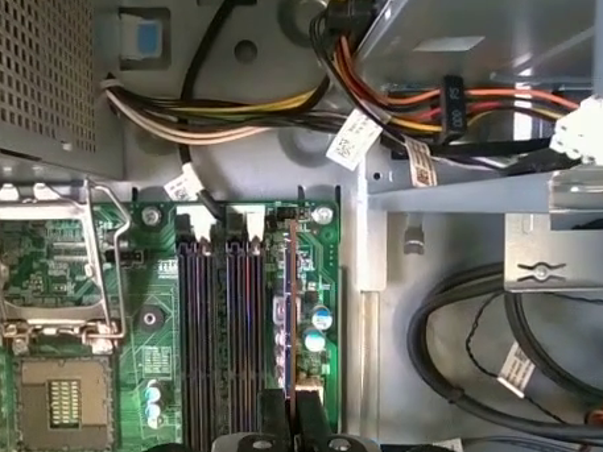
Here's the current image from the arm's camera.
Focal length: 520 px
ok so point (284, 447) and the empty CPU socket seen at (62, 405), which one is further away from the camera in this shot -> the empty CPU socket seen at (62, 405)
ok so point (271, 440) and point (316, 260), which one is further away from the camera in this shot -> point (316, 260)
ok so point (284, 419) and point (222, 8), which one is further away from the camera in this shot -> point (222, 8)
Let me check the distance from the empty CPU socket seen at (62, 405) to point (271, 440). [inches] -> 5.3 inches
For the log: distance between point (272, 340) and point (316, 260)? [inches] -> 1.5 inches
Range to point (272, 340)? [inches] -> 8.5 inches
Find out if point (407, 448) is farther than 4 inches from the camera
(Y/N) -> Y
